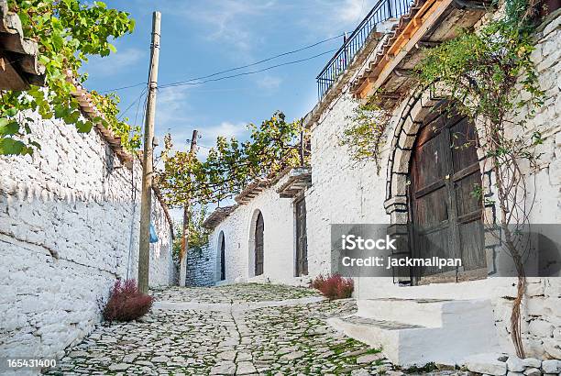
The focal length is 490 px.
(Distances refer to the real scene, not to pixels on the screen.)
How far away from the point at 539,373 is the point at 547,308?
54cm

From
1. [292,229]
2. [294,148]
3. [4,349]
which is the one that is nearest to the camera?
[4,349]

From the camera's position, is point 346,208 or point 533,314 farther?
point 346,208

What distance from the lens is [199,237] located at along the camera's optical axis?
925 inches

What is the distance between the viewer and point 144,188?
9.30 meters

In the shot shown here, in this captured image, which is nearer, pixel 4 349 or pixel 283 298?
pixel 4 349

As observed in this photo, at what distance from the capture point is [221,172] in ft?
58.1

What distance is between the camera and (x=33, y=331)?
14.6ft

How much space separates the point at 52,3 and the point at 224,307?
6.63 meters

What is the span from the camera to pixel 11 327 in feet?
13.3

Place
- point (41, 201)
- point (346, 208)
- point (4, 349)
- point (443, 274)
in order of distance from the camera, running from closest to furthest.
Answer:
point (4, 349) < point (41, 201) < point (443, 274) < point (346, 208)

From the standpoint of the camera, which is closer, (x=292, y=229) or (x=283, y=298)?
(x=283, y=298)

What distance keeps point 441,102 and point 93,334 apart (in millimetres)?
5351

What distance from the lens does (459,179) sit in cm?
588

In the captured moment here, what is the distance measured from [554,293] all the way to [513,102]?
1.74 m

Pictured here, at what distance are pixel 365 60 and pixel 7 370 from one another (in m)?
7.18

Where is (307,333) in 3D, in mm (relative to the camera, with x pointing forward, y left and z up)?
(6328, -352, -1890)

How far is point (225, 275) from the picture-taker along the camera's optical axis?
66.4ft

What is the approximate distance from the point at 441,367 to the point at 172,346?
3.31m

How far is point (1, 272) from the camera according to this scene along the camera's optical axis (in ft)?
12.9

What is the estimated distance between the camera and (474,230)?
222 inches

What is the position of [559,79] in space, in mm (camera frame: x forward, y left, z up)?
(4012, -2302, 896)

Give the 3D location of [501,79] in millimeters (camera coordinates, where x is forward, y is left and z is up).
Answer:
(4453, -2026, 994)
